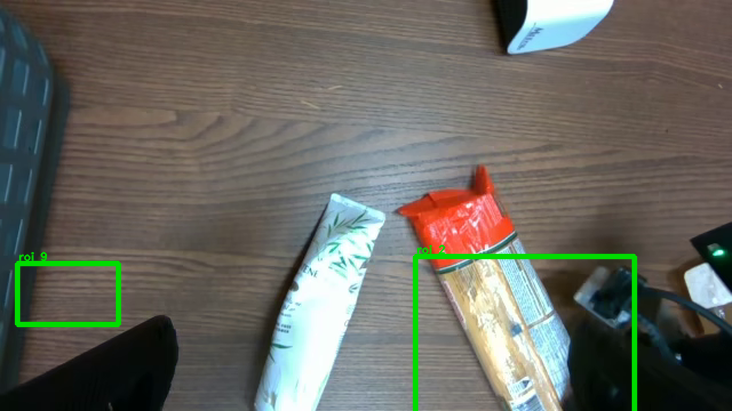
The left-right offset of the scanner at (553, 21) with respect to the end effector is 6.5 in right.
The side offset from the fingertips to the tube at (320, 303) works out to 1.5 in left.
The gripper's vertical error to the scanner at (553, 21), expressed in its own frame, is 3.0 in up.
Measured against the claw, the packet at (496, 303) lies right.
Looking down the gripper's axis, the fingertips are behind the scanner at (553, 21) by 11.8 in.
